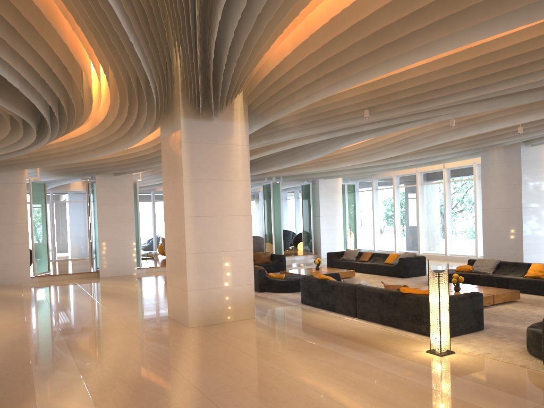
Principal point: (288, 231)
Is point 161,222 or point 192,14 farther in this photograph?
point 161,222

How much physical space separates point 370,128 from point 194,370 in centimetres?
590

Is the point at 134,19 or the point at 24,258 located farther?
the point at 24,258

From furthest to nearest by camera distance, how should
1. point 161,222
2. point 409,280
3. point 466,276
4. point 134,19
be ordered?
point 161,222
point 409,280
point 466,276
point 134,19

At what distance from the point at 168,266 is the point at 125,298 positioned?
127 inches

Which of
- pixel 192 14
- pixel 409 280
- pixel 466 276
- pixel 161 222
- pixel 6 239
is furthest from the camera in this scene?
pixel 161 222

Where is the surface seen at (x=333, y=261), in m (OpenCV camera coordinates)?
(1.53, 1.04, 16.05)

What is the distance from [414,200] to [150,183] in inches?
446

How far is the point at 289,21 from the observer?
5.17m

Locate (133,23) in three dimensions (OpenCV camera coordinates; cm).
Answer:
(-141, -190, 430)

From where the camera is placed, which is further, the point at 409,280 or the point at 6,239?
the point at 6,239

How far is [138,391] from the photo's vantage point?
16.4 ft

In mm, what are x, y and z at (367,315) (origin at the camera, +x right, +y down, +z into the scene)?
(1333, 1408, 7890)

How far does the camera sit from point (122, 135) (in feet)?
32.7

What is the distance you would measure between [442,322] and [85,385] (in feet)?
14.1

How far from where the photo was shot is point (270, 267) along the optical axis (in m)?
15.6

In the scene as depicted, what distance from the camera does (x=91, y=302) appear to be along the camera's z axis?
1098cm

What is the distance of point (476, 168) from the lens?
54.5 ft

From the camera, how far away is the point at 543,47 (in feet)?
19.2

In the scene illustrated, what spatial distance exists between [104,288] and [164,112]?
682cm

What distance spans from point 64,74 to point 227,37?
2.97 meters

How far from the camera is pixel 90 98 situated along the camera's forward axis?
348 inches

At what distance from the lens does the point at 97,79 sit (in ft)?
29.3
